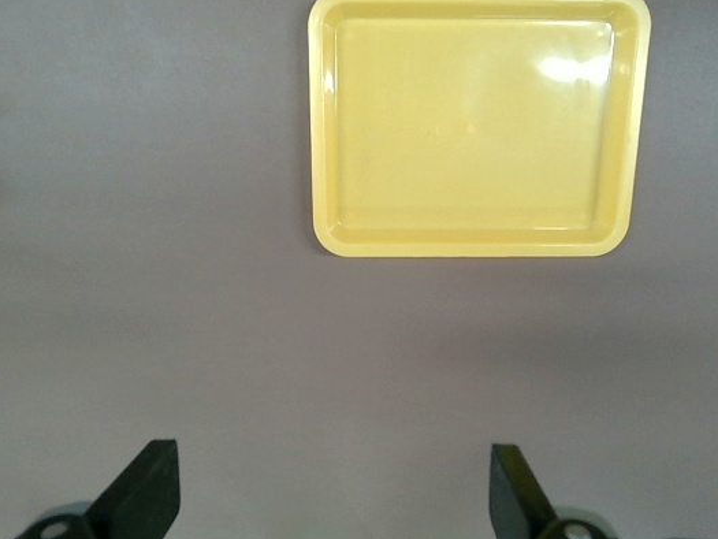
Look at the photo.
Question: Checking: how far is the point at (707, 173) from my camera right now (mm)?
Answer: 560 mm.

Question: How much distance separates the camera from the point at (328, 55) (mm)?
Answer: 527 mm.

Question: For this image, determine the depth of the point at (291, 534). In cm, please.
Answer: 69.2 cm.

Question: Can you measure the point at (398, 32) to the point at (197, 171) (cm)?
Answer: 25.6 cm.

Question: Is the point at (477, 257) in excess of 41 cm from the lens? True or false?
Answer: True.

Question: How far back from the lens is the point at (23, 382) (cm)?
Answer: 64.1 cm.

